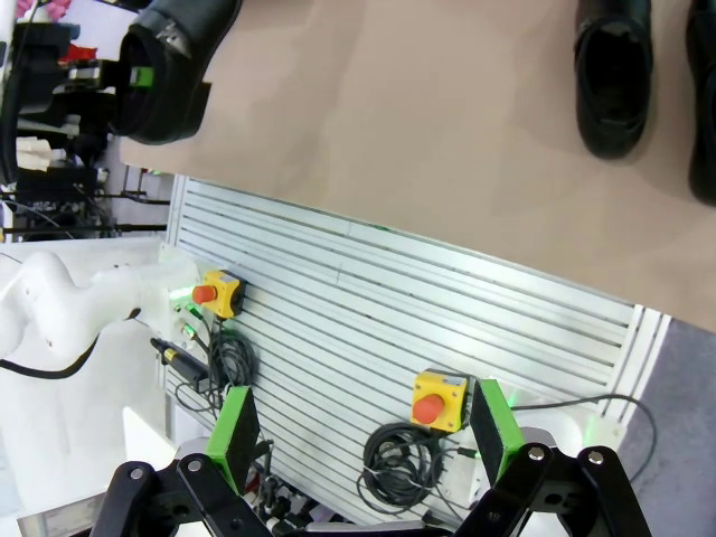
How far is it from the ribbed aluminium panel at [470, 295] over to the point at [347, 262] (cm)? 22.1
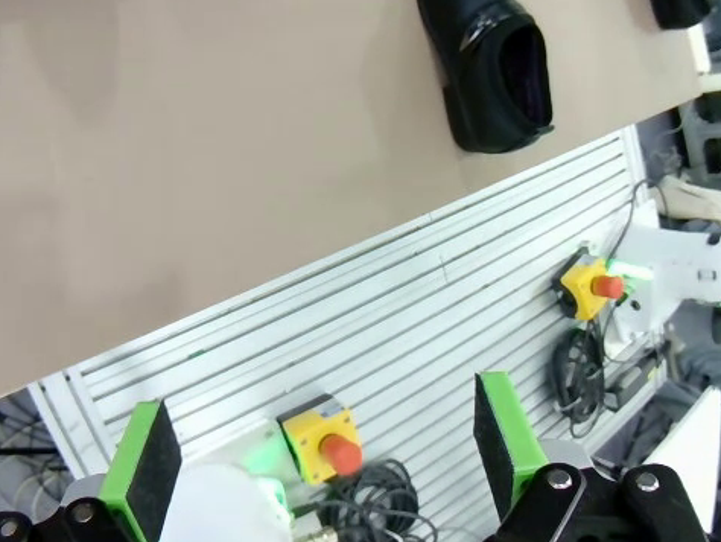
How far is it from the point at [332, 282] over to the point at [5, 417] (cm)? 89.6
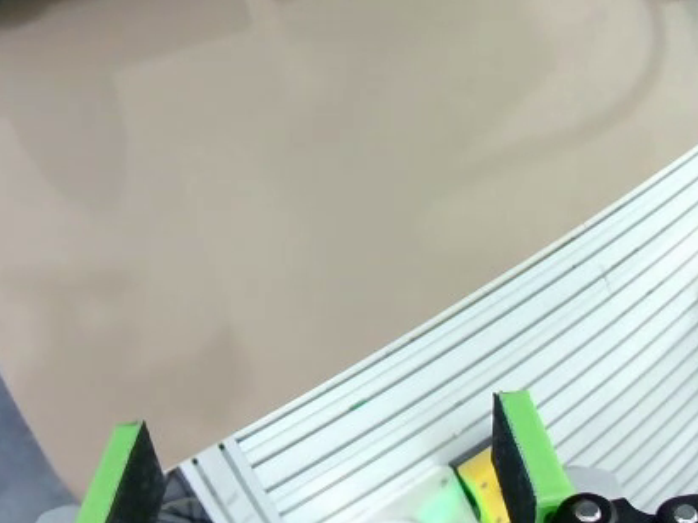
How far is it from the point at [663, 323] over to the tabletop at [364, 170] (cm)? 52.1
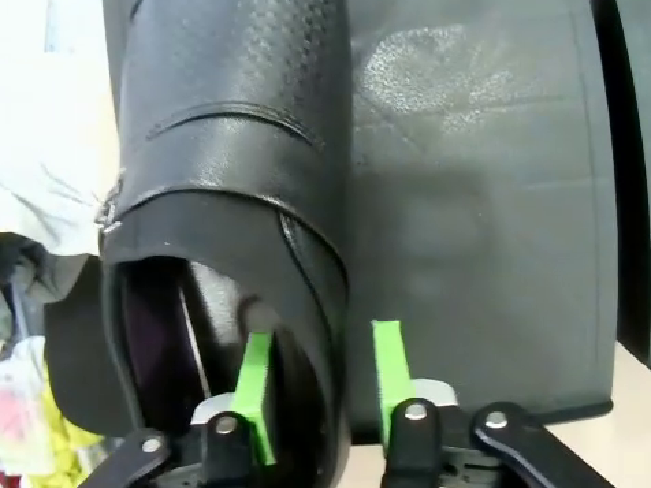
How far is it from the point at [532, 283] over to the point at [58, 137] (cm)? 55.8
